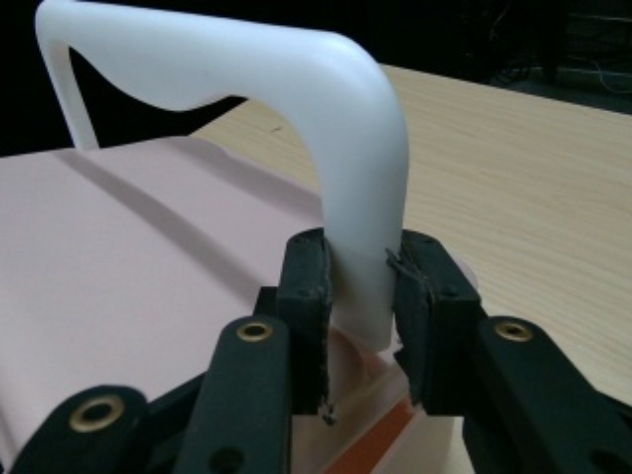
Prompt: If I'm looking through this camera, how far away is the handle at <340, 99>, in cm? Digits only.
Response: 7.5

